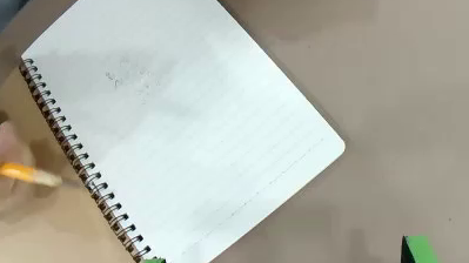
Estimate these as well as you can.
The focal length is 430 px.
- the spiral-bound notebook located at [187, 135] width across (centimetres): 15
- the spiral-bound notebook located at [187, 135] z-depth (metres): 0.26
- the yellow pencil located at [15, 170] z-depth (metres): 0.23
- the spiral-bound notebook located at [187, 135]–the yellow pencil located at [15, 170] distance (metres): 0.11
